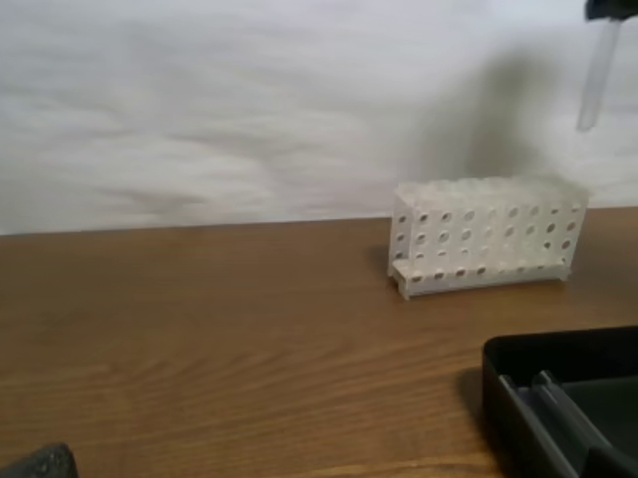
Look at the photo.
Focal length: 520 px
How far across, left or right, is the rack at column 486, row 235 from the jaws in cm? Right by 13.8 cm.
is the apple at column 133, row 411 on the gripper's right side Can't see any apple.
